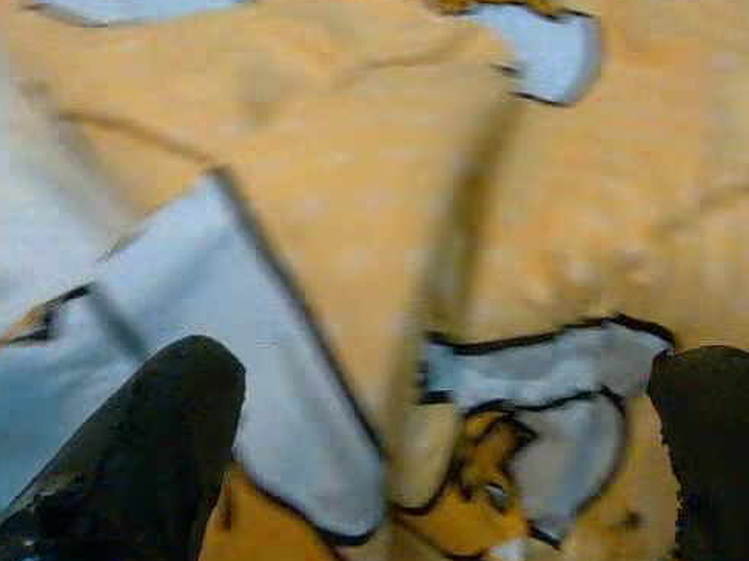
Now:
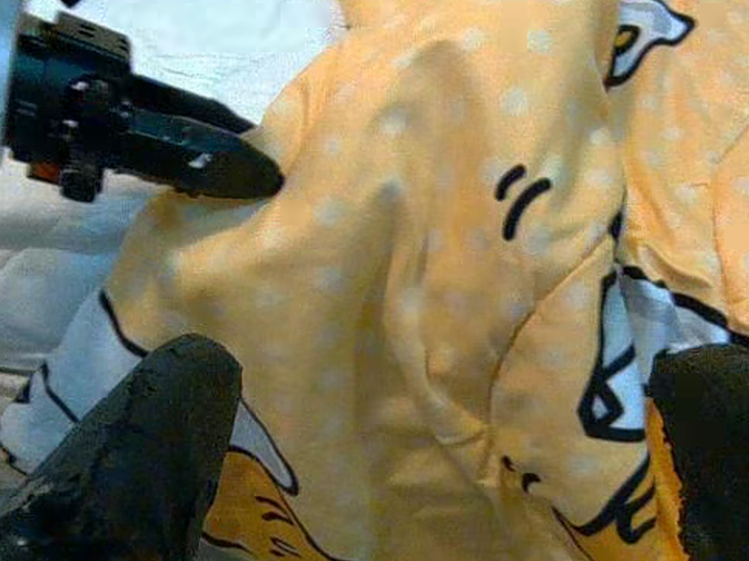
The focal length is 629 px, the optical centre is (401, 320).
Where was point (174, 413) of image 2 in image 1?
on the gripper
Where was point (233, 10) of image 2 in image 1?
out of view
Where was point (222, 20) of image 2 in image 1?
out of view
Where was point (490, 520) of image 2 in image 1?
out of view
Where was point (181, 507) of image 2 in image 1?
on the gripper
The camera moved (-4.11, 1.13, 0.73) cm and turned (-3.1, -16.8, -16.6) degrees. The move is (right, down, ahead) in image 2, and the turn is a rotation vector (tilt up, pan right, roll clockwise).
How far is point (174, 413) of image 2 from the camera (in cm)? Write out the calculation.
In image 1: it moves with the camera, so can't triangulate
Depth ≈ 7.9 cm
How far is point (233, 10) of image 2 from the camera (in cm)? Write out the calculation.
In image 1: out of view, so can't triangulate
Depth ≈ 42.2 cm
